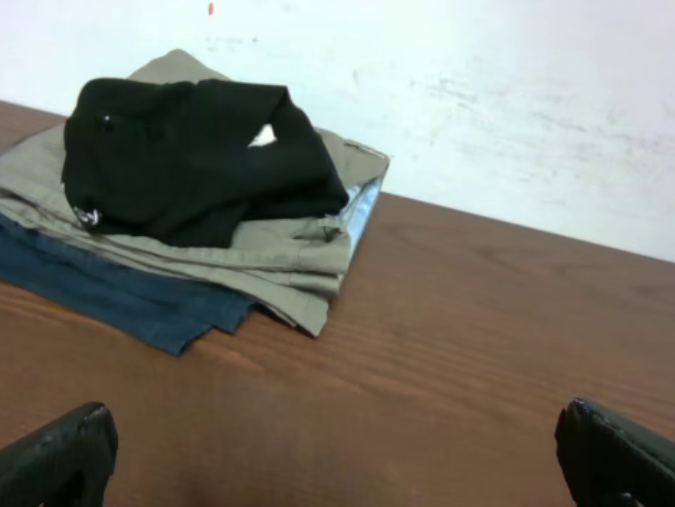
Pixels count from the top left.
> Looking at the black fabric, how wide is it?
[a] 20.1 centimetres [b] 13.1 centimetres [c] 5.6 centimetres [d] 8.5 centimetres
[a]
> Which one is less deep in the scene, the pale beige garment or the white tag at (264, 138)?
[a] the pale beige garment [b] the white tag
[a]
